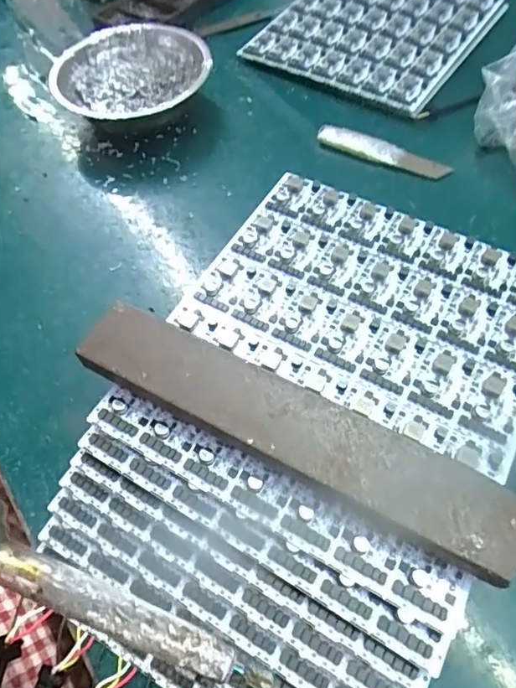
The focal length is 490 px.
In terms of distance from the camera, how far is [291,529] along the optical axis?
203 millimetres

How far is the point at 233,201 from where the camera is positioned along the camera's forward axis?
377 millimetres

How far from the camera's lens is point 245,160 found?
1.306ft

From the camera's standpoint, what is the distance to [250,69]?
1.448 feet

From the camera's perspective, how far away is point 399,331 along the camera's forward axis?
0.824ft

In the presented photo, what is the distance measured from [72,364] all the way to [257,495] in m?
0.156

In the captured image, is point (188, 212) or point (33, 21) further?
point (33, 21)

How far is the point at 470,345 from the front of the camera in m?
0.248

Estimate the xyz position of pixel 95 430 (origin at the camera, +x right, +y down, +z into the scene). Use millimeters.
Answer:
(-77, 41, 230)

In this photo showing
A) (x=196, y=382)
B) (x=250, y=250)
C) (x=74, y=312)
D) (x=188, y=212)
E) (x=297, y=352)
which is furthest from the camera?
(x=188, y=212)

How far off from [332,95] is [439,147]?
0.330 ft

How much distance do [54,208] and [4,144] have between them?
90mm

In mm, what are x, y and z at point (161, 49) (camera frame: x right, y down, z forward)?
(-84, -255, 427)

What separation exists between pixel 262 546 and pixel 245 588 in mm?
20

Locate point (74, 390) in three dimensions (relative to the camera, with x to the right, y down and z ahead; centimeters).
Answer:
(-11.1, 2.8, 29.3)

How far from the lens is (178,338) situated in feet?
0.749

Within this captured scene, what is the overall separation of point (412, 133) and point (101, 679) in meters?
0.413

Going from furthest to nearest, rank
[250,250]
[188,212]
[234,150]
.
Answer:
[234,150] → [188,212] → [250,250]

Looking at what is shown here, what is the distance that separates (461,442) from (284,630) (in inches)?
4.36

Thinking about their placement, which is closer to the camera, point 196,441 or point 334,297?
point 196,441

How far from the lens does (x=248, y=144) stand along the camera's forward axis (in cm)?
40.5

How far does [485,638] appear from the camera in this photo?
0.222 m

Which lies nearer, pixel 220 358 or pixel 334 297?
pixel 220 358
